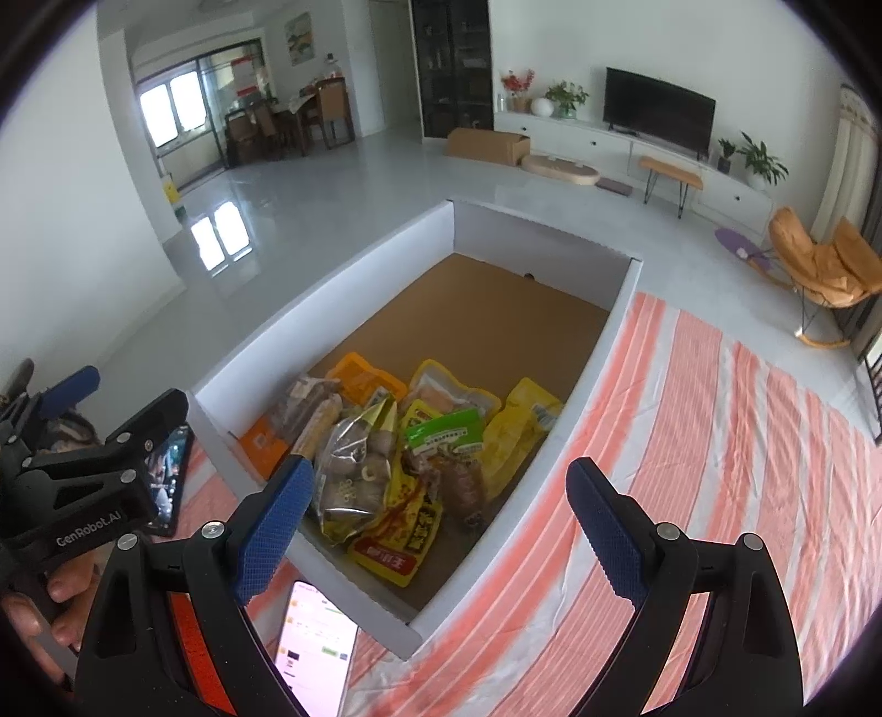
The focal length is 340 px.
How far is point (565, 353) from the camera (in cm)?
38.8
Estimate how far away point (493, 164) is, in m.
2.385
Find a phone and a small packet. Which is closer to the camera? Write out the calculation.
Phone: at (317, 641), depth ≈ 20.4 cm
Small packet: at (433, 384), depth ≈ 32.6 cm
Comparison: 20.4 < 32.6
Answer: phone
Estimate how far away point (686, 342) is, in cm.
41.1
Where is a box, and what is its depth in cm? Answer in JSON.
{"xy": [503, 148], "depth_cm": 224.4}
